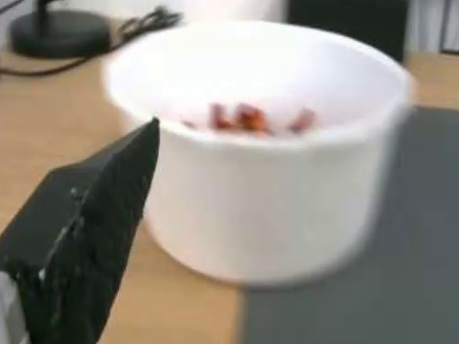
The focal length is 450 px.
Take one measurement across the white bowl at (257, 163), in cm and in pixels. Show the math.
Actual span ≈ 22.3 cm
Edge pixels: (257, 22), (257, 284)
Span in pixels = 284 − 22 = 262 px
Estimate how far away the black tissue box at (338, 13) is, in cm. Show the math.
Actual span ≈ 19.0 cm
Edge pixels: (285, 7), (406, 22)
Span in pixels = √((406 − 285)² + (22 − 7)²) = 122 px
Distance from the camera = focal length × actual span / span in pixels = 450 × 19.0 / 122 = 70.1 cm
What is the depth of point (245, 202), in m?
0.28
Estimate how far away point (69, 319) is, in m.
0.08
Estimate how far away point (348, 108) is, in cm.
41.2
